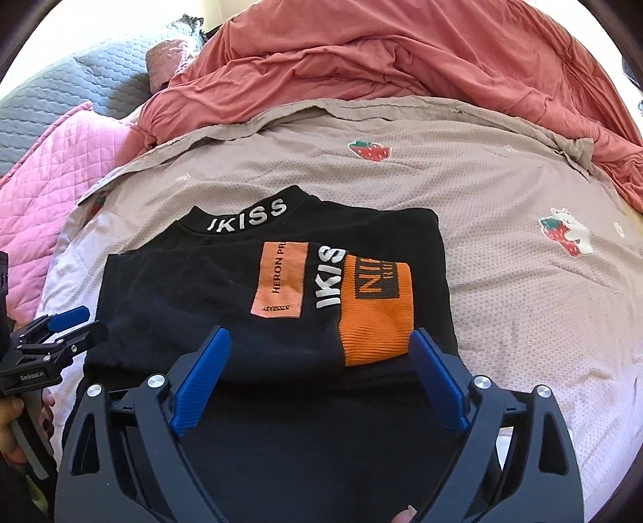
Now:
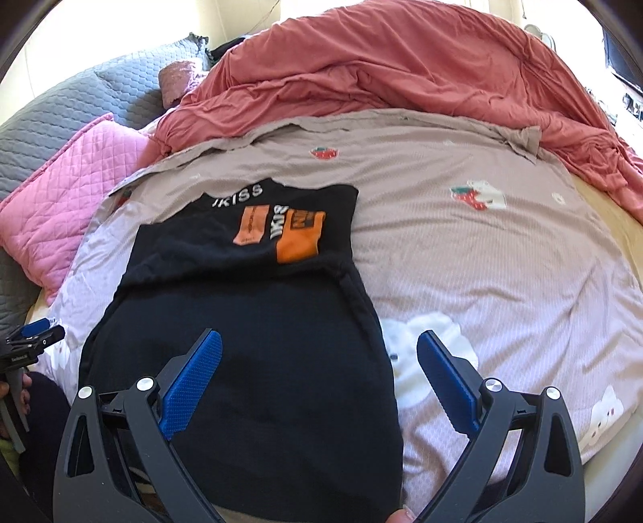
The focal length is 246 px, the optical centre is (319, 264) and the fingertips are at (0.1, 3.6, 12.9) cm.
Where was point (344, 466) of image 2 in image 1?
out of view
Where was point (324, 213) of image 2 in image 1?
[409, 266]
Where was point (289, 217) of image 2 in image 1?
[350, 273]
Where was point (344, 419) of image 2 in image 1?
out of view
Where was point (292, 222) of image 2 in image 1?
[357, 284]
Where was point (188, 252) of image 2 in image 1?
[171, 329]
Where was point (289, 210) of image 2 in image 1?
[348, 257]
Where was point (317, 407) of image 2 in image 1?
out of view
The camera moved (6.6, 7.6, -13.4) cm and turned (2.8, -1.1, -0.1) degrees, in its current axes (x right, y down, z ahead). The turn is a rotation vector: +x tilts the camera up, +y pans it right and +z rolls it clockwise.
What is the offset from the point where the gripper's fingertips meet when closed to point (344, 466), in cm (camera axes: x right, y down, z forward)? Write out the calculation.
Same point in image 1: out of view, so can't triangulate
Estimated depth ≈ 13.6 cm
Right of the camera ≈ 1.9 cm
Down from the camera ≈ 14.9 cm
From the fingertips = (right, down, depth) - fingertips = (1.9, 14.9, 13.6) - (0.1, 3.6, 12.9) = (1.8, 11.3, 0.7) cm
Is that point where the fingertips would close? no
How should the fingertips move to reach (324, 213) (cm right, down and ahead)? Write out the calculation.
Same point in image 1: (409, 266)
Lens distortion: small
Corrected for the turn = (409, 266) rotated by (-2.8, 1.1, 0.1) degrees = (415, 278)
Parallax in x = 415 - 324 = 91 px
Pixels from centre = 415 - 319 = 96 px
Depth = (focal length × move right - pixels from centre × move ahead) / parallax = (246 × 6.6 - 96 × (-13.4)) / 91 = (1623.6 - (-1286.4)) / 91 = 2910 / 91 = 32.0 cm
Right of the camera ≈ 0.7 cm
Down from the camera ≈ -6.8 cm
From the fingertips = (right, down, depth) - fingertips = (0.7, -6.8, 32.0) - (0.1, 3.6, 12.9) = (0.6, -10.4, 19.1) cm
Is that point where the fingertips would close? no
